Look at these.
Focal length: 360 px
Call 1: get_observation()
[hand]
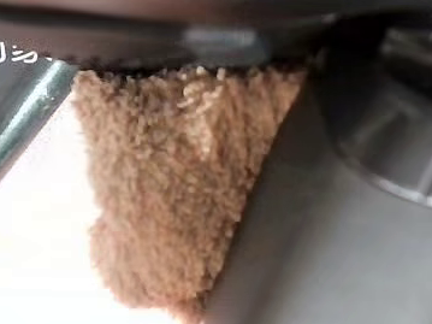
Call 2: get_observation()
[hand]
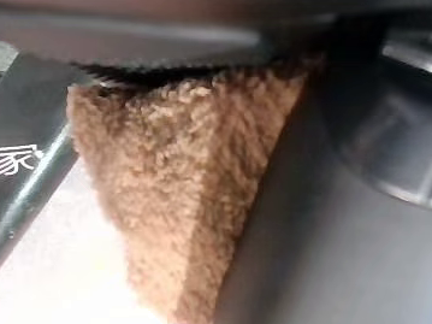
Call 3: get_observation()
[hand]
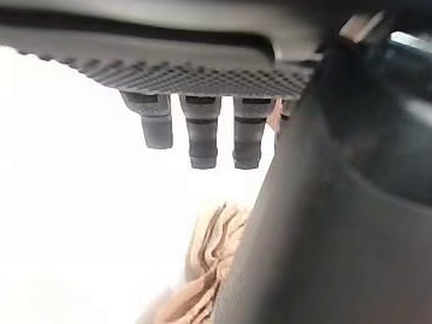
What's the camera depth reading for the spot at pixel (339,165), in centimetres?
The camera is 6 cm from the spot at pixel (339,165).

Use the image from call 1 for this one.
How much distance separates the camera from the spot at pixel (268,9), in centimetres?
It's 5 cm away.

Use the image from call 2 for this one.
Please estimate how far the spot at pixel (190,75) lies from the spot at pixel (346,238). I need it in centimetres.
About 4 cm, straight-line.

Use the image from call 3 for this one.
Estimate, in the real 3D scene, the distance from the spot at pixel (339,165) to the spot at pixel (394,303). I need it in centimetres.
Around 3 cm.

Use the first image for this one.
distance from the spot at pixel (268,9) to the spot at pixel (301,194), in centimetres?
I'd say 3 cm.

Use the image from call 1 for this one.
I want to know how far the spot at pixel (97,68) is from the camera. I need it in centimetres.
8 cm.

